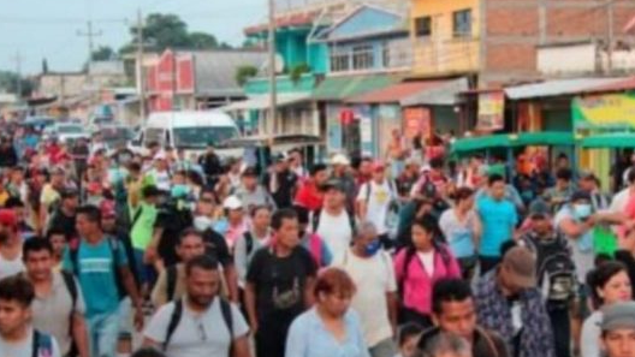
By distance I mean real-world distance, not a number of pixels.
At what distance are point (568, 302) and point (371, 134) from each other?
41346 mm

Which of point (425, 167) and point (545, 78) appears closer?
point (425, 167)

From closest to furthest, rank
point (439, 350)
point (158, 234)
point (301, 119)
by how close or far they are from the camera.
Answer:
point (439, 350), point (158, 234), point (301, 119)

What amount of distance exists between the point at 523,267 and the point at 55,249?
3678mm

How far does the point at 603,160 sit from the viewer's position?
107 feet

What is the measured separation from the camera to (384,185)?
16307 mm

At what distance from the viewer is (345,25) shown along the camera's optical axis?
5766 centimetres

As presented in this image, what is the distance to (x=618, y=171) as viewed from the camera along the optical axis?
27866 mm

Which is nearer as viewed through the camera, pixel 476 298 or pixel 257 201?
pixel 476 298

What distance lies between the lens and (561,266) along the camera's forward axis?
31.9 ft

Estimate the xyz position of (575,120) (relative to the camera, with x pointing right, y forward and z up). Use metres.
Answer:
(6.08, 31.65, 1.37)

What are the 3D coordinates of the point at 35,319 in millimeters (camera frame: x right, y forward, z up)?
(-1746, 8561, -877)

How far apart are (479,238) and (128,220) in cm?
412

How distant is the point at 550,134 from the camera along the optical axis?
24.8m

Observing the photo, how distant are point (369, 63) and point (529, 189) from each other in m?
32.9

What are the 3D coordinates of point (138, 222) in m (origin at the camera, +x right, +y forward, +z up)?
(-1.77, 13.67, -0.45)

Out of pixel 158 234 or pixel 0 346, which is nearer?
pixel 0 346

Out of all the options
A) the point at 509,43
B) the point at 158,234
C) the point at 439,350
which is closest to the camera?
the point at 439,350

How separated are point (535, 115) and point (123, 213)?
23.7 metres

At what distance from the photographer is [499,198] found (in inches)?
536

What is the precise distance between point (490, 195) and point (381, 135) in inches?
1426

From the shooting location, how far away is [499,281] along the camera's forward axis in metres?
8.01

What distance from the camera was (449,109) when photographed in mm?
45530
